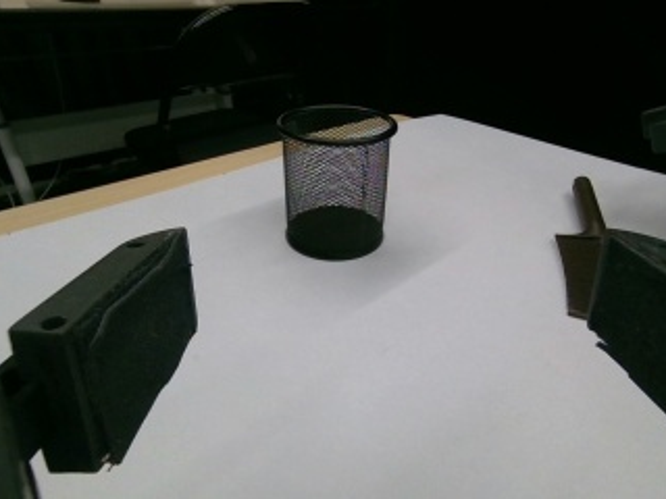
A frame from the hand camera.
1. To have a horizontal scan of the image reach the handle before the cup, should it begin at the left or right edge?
Right
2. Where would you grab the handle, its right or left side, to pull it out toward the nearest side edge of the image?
Right
